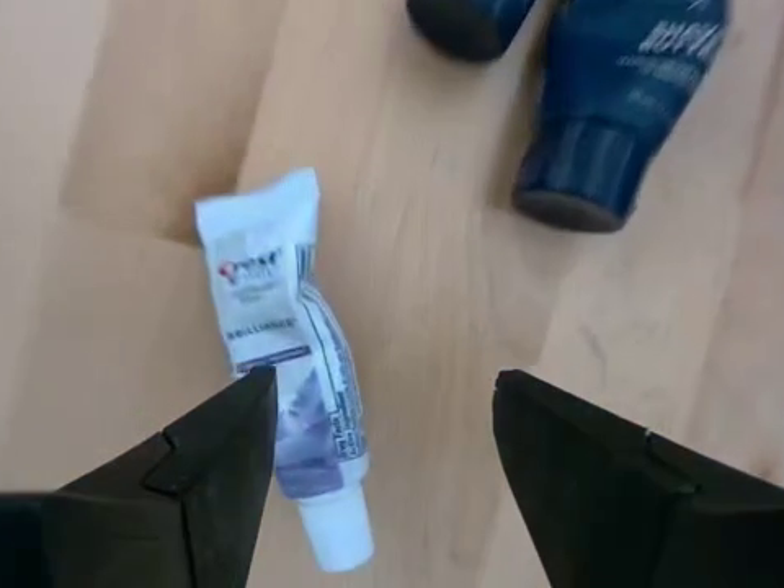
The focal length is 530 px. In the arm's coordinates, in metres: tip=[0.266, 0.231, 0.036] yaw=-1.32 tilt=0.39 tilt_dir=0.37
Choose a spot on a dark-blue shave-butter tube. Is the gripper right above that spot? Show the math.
Dark-blue shave-butter tube: pixel (631, 48)
Where the gripper would land: (374, 371)
Error right in the picture ≈ 0.059 m
Error up in the picture ≈ 0.079 m
Picture right, in the arm's axes = (cos(yaw), sin(yaw)) = (cos(-1.32), sin(-1.32)) = (0.248, -0.969)
Picture up, in the arm's axes = (-sin(yaw), cos(yaw)) = (0.969, 0.248)
Move = error right × picture right + error up × picture up = 0.059 × (0.248, -0.969) + 0.079 × (0.969, 0.248) = (0.091, -0.038) m
Goal = tip + move = (0.266, 0.231) + (0.091, -0.038) = (0.357, 0.193) m
Distance to move = √(0.091² + (-0.038)²) = 0.099 m
Lined up (within 0.02 m)? 0.099 ≥ 0.02, so no
